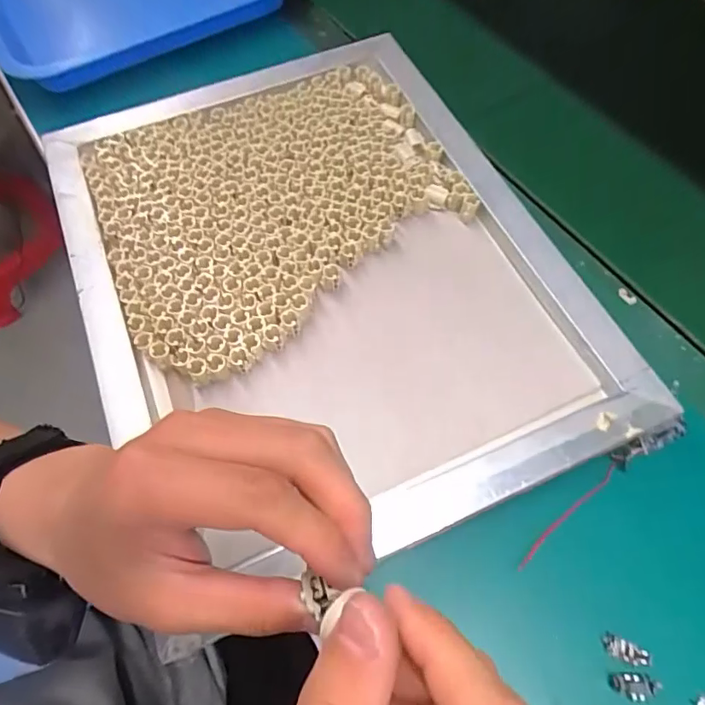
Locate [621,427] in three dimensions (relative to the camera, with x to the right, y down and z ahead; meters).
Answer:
(0.182, 0.050, 0.335)

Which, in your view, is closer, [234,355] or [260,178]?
[234,355]

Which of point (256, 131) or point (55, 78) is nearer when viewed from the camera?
point (256, 131)

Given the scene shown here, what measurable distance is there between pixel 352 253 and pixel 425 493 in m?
0.197

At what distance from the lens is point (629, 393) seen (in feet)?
1.131

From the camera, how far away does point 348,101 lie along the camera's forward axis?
0.490 m

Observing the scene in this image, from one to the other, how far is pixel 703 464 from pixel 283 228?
1.174 ft

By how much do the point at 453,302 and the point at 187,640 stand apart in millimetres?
306

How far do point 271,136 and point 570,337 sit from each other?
0.322m

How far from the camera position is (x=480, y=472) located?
1.063 feet

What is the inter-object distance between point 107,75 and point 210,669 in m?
0.616

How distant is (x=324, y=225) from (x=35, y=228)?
1.055 meters

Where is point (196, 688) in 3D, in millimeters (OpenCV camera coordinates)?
(-120, 259, 382)

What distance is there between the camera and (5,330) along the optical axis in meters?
1.322

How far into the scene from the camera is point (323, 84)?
0.494 metres

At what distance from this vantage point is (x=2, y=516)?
21.7 centimetres

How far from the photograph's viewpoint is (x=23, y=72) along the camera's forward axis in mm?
517

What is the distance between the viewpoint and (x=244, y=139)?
0.467 meters

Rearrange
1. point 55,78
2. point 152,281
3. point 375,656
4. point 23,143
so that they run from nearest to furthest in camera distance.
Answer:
point 375,656
point 152,281
point 55,78
point 23,143

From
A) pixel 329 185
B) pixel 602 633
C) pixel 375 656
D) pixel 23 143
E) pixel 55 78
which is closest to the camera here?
pixel 375 656

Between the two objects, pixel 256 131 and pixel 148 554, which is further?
pixel 256 131

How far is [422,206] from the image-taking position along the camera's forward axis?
1.437ft

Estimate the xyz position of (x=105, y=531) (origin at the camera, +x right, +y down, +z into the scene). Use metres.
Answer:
(-0.084, 0.061, 0.168)
